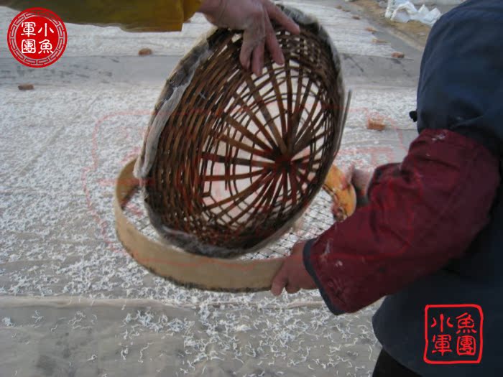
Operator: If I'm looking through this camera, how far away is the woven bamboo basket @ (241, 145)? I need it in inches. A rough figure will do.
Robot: About 45 in from the camera.
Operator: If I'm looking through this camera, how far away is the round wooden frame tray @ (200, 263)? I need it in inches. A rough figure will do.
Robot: About 45 in from the camera.
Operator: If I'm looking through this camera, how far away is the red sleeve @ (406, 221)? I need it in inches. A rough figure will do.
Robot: About 36 in from the camera.
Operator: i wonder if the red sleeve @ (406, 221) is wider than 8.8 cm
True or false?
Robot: True
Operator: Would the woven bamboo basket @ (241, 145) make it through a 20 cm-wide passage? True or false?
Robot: False
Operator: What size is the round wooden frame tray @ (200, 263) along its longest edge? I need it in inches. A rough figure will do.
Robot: 16 in or so.
